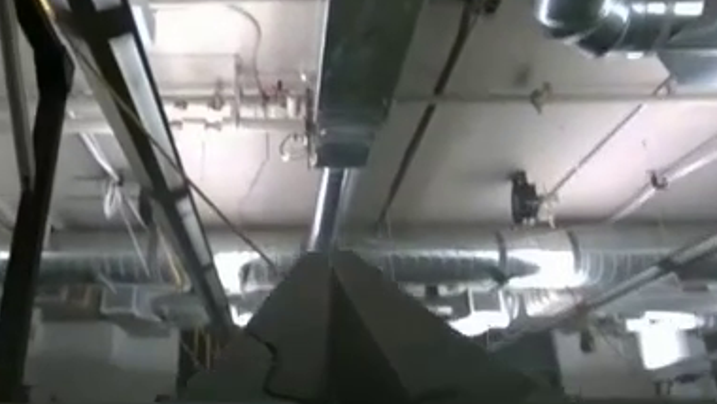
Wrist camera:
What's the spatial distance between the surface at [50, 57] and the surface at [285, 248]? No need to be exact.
3.7 meters
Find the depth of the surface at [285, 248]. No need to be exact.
4.6 meters
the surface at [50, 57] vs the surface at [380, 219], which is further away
The surface at [380, 219]
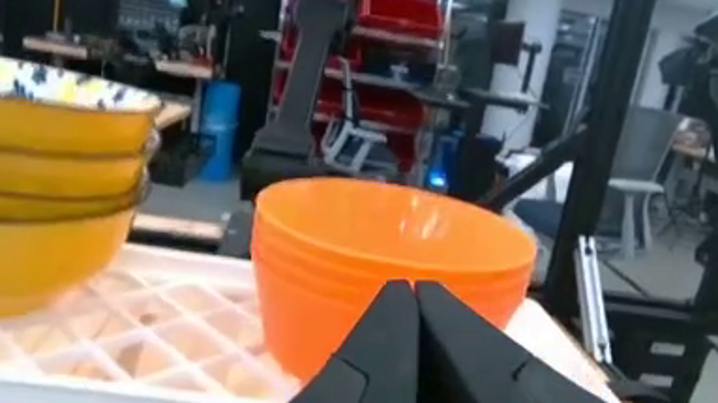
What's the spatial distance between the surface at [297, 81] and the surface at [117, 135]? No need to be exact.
0.5 meters
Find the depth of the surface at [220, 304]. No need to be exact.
0.3 meters
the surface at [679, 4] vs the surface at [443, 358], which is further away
The surface at [679, 4]
